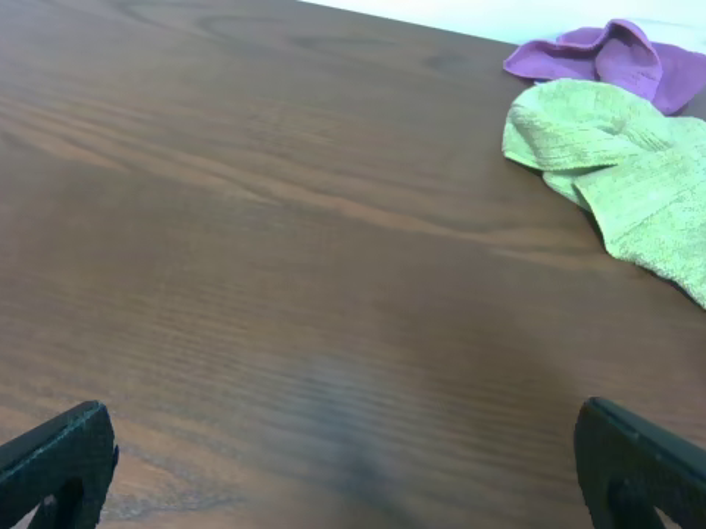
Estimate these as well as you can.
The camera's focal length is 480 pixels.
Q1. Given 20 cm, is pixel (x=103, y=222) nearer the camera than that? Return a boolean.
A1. False

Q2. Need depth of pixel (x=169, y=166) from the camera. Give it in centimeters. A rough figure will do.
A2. It's about 33 cm away.

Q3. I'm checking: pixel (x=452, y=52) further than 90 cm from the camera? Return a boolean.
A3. False

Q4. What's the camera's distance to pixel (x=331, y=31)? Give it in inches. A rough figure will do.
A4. 20 in.

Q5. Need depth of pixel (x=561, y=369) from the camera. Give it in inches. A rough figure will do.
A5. Depth: 10 in.

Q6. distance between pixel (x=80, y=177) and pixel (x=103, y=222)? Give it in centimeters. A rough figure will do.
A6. roughly 5 cm

